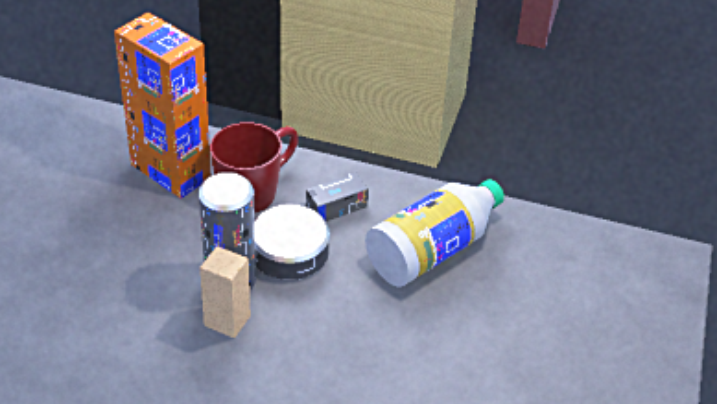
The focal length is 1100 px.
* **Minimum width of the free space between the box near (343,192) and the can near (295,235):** 10 millimetres
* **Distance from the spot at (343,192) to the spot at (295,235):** 89 millimetres
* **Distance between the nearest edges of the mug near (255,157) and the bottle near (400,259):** 127 millimetres
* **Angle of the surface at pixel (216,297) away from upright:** 0 degrees
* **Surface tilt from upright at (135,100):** 0 degrees
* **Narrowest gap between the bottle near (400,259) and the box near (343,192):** 60 millimetres
